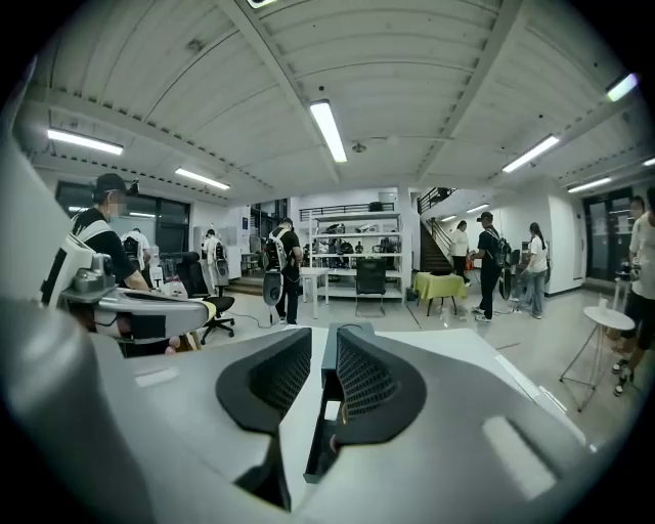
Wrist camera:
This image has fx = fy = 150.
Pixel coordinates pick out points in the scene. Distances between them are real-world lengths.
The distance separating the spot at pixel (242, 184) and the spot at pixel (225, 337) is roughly 3.64 m.
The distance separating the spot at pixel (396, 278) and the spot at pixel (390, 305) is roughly 0.99 m.
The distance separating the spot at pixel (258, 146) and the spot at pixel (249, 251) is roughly 4.10 m.
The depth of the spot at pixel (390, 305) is 2.87 m.
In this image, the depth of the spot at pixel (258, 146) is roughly 2.18 m.
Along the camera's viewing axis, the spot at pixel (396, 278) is 3.63 m out.
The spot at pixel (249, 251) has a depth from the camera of 5.49 m.
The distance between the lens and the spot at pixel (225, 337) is 1.75 m.
